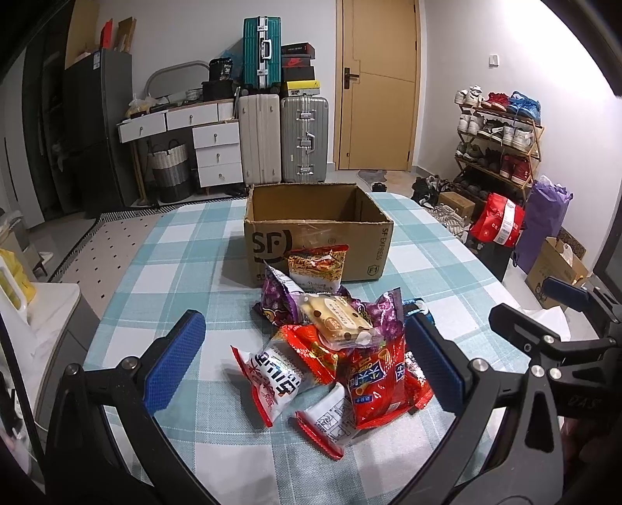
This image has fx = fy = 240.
- how far is it the surface at 200,399 to the surface at 184,178
[a] 11.71 m [b] 3.95 m [c] 6.80 m [d] 2.30 m
- d
- How far is it from the surface at 212,324 over to the surface at 126,103?
[a] 2.58 m [b] 10.43 m [c] 6.55 m [d] 4.11 m
- a
- So is the surface at 212,324 further from the camera than 0.2 m, would you say?
[a] Yes [b] No
- a
- Which is farther from the spot the photo was taken from, the surface at 115,242 or the surface at 144,203?
[a] the surface at 144,203 [b] the surface at 115,242
- a
